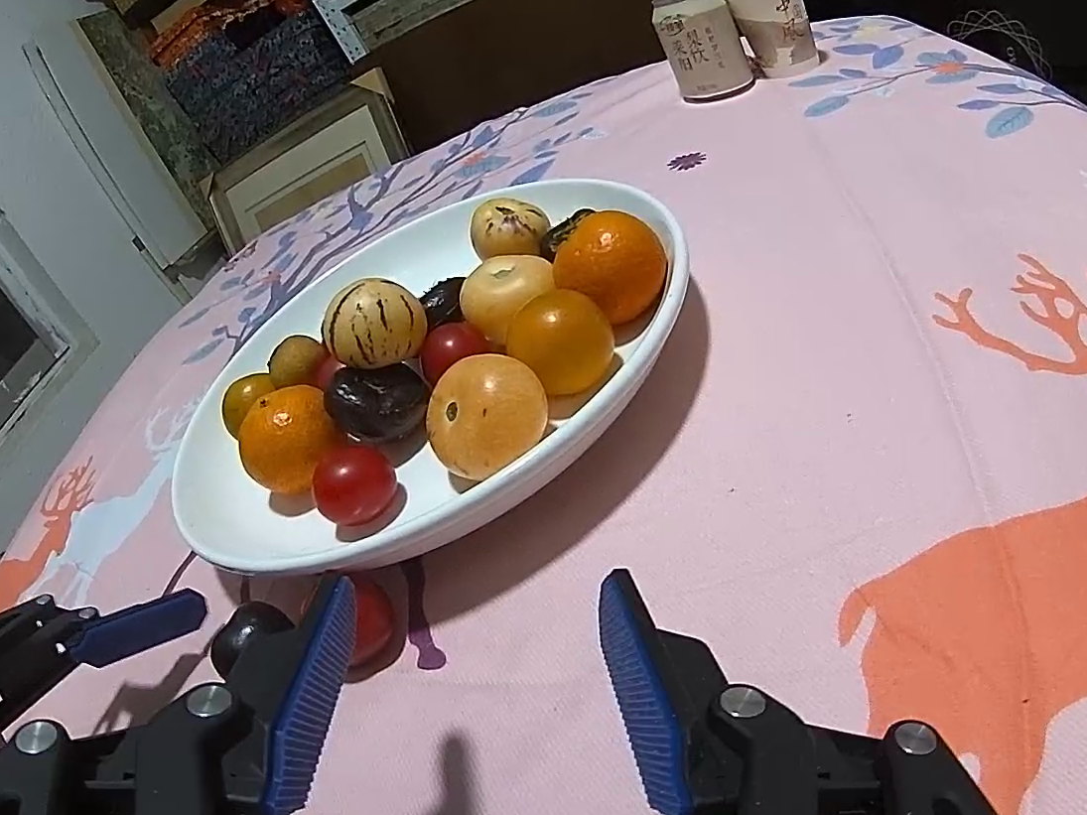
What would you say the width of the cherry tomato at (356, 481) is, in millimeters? Just about 31 millimeters.
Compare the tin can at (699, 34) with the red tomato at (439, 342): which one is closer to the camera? The nearer one is the red tomato.
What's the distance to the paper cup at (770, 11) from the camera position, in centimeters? 35 centimeters from the camera.
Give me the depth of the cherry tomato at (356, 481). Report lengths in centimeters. It's roughly 21 centimeters from the lens.
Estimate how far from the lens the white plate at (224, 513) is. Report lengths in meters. It's about 0.26 meters away.
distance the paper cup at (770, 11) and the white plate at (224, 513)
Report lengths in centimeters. roughly 51 centimeters
